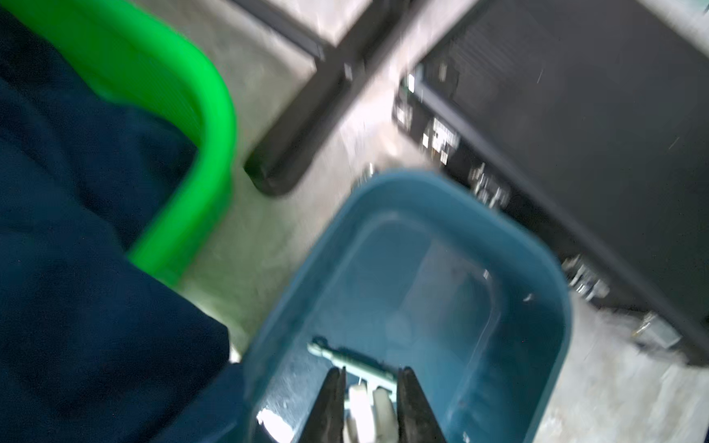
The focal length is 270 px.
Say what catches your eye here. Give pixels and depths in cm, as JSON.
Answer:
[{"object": "white clothespin", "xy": [364, 411], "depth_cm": 7.5}]

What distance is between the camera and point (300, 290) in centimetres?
17.6

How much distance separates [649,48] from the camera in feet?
0.680

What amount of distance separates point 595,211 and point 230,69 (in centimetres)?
32.2

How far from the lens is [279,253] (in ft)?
0.765

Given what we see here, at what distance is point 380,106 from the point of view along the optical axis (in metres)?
0.261

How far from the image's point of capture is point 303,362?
21.2 centimetres

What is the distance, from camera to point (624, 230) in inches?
7.13

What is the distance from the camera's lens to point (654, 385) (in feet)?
0.721

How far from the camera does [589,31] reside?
209 millimetres

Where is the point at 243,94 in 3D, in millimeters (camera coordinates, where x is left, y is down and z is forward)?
(103, -110, 261)

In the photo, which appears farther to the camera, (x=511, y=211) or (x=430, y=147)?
(x=430, y=147)

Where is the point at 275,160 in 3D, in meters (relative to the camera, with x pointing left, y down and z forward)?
(0.059, -0.042, 0.209)

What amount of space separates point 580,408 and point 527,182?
18.5cm

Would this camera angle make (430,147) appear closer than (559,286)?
No

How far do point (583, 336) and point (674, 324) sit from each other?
6.3 centimetres

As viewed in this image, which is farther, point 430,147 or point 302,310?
point 430,147

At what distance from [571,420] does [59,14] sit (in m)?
0.479
